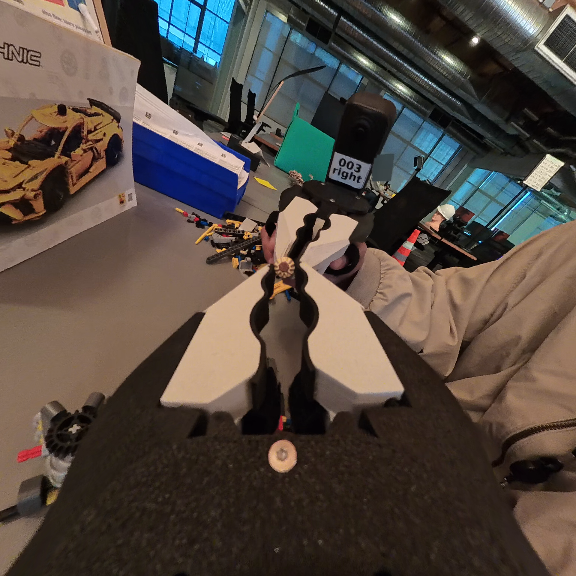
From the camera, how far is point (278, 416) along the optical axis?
0.23 m

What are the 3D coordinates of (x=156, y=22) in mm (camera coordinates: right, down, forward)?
(-625, -1265, 1151)

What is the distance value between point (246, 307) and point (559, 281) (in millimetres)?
440

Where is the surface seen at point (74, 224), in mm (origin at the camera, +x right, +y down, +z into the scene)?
(-253, -75, 287)

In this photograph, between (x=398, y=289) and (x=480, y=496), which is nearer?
(x=480, y=496)

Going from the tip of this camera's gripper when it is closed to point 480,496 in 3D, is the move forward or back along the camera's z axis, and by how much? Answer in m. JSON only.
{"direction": "back", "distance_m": 0.105}

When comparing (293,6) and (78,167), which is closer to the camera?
(78,167)

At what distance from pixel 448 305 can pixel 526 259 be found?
0.12 meters

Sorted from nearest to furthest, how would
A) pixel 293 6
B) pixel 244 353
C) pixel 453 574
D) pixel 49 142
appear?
pixel 453 574 → pixel 244 353 → pixel 49 142 → pixel 293 6

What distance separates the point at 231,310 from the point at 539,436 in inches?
15.15

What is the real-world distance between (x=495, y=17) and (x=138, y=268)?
416.9 cm

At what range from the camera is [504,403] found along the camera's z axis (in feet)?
1.04

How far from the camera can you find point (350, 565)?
37mm

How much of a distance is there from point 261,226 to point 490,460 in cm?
51.6

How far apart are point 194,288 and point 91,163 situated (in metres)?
0.19

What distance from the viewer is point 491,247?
3.69 meters

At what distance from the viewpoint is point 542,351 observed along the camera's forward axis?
0.31 m

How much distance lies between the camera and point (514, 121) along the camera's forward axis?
428.5cm

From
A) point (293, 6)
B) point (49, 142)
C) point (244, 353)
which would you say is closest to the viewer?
point (244, 353)

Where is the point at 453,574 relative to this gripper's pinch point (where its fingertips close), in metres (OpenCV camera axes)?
(0.025, 0.058, -0.116)

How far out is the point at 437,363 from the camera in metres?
0.42

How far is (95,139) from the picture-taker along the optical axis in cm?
28.1

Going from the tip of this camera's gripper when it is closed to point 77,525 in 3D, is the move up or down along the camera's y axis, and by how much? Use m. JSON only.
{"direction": "down", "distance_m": 0.056}

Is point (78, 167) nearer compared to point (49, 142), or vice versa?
point (49, 142)

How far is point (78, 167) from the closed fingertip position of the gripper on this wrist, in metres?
0.29

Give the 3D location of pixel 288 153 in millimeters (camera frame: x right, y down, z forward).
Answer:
(2, -736, 1325)

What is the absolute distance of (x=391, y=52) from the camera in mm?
4413
